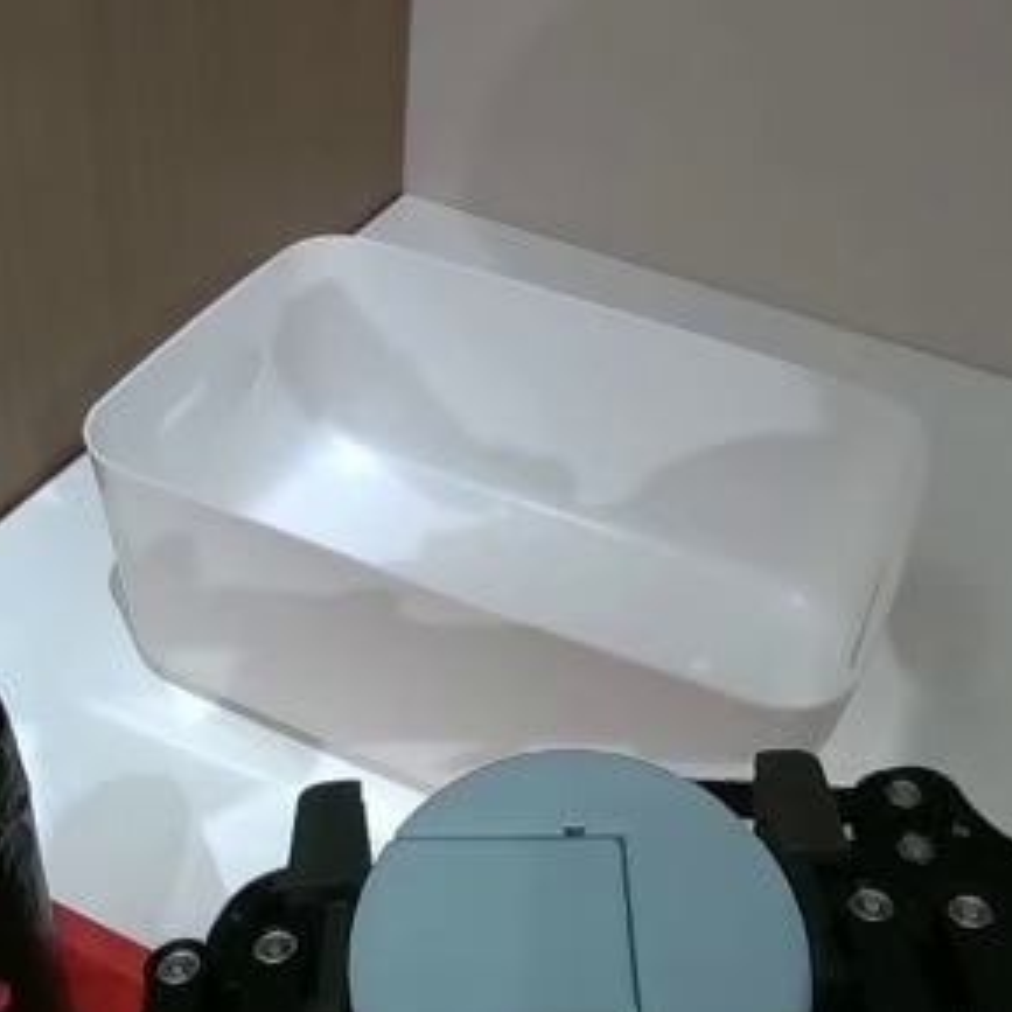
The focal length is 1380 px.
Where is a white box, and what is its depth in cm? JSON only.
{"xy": [442, 513], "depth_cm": 67.1}
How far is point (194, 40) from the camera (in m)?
0.668
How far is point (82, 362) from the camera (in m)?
0.666
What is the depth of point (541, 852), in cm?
16.4
